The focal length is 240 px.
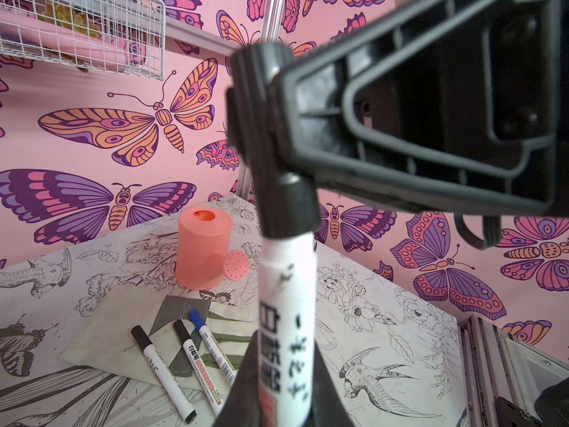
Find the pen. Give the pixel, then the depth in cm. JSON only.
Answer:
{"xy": [286, 317], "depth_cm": 5.4}

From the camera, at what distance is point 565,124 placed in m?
0.06

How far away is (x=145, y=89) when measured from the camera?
0.48 meters

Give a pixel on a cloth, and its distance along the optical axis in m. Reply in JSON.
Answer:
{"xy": [101, 340], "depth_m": 0.327}

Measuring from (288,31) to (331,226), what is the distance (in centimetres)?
52.3

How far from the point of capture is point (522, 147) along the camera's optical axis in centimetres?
6.2

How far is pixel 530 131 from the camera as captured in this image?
6.3 centimetres

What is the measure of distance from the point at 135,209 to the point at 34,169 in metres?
0.19

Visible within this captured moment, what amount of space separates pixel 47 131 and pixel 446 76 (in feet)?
1.76

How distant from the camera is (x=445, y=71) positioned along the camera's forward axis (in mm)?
69

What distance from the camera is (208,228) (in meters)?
0.41

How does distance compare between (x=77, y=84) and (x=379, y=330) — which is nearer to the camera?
(x=77, y=84)

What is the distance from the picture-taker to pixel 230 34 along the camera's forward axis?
1.916 ft

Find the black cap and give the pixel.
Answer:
[288,209]

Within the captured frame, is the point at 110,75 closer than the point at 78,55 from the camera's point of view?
No

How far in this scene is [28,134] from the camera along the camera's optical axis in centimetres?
36.3

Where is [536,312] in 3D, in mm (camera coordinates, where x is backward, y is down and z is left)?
(-525, 198, -538)

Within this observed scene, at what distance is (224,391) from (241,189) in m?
0.60

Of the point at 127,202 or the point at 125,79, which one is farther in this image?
the point at 127,202

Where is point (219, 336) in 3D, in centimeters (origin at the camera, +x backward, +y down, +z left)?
(-37.5, 17.8, 10.2)
